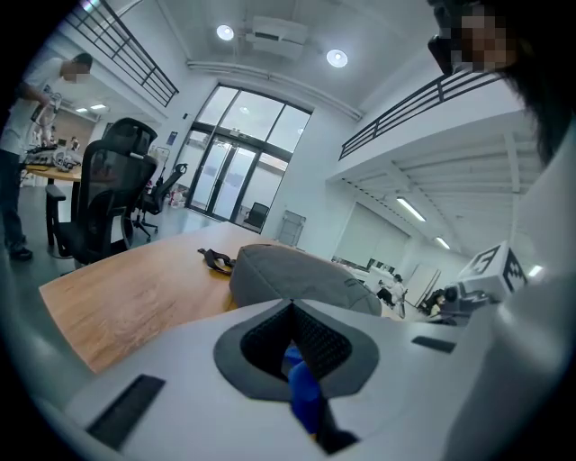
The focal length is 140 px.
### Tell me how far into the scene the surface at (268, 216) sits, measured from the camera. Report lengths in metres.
3.81 meters.

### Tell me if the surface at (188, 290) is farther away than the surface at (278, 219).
No.

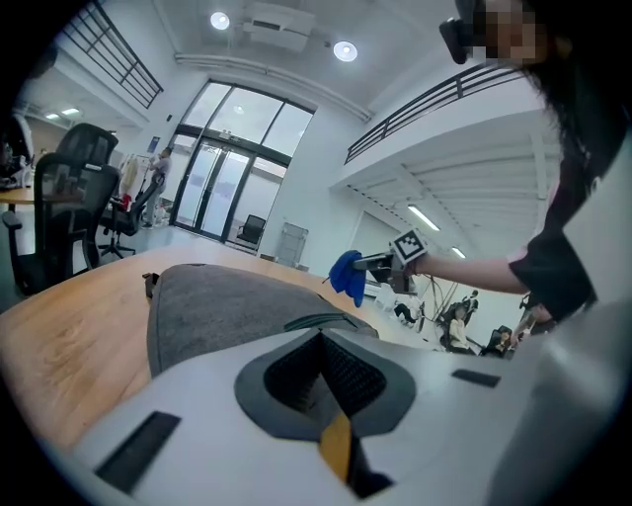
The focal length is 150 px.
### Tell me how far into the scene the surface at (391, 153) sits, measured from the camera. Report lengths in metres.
1.65 meters.

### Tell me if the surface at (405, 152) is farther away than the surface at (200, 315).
Yes.

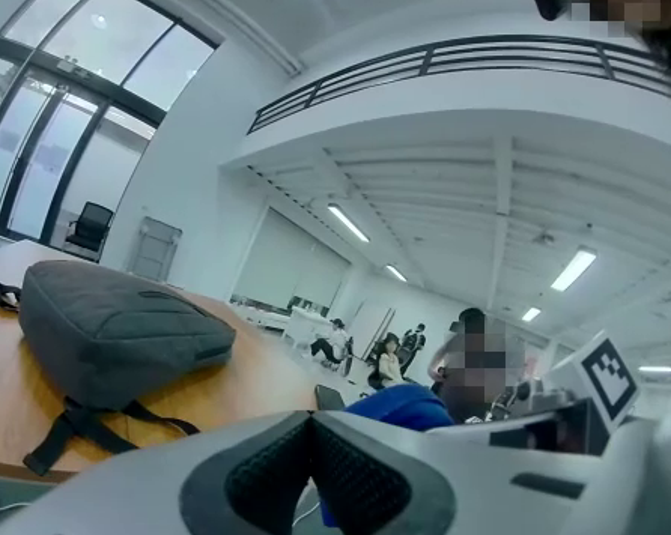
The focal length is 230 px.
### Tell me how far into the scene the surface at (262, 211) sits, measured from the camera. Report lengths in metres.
4.30 meters.

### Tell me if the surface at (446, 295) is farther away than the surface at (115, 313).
Yes.

